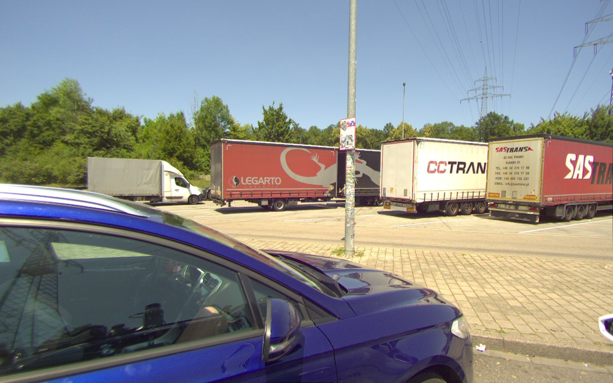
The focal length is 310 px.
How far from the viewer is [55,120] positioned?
138ft

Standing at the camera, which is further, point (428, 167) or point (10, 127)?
point (10, 127)

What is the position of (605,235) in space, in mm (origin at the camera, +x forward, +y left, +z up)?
(11382, -10733, -1443)

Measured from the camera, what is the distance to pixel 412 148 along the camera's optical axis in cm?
1578

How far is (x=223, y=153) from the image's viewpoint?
17289 mm

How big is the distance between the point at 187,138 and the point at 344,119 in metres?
34.3

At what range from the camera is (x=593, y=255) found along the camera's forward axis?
728 cm

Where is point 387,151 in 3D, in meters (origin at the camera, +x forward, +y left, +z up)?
(17.34, -4.32, 2.26)

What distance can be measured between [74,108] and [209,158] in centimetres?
3484

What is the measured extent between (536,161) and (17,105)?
53980mm

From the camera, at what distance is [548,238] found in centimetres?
1010

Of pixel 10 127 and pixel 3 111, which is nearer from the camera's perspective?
pixel 10 127

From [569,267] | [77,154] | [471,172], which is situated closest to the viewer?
[569,267]

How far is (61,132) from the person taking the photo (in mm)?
43278

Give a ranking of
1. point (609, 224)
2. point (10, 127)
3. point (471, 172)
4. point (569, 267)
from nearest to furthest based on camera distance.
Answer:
1. point (569, 267)
2. point (609, 224)
3. point (471, 172)
4. point (10, 127)

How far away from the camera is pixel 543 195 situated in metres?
14.6

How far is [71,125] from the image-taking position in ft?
120

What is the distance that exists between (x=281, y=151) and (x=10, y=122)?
3910 centimetres

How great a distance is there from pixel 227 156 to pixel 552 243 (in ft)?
47.9

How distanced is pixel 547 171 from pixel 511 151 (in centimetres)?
171

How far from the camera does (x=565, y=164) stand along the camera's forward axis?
15478 millimetres

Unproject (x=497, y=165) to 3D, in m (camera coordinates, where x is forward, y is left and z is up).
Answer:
(15.82, -9.50, 1.36)
